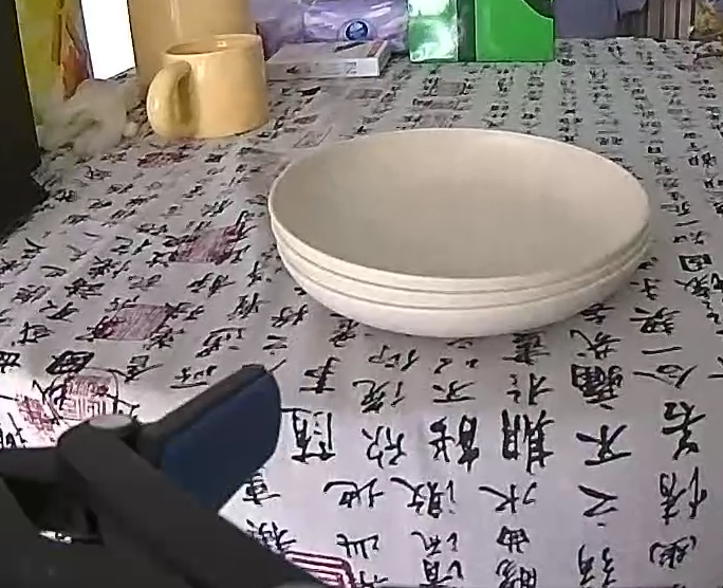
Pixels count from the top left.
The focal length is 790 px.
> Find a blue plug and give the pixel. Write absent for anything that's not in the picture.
absent
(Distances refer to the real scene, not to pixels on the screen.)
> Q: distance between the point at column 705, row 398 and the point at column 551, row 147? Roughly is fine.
Approximately 21cm.
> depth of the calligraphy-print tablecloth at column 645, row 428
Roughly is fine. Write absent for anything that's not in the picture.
Approximately 29cm.
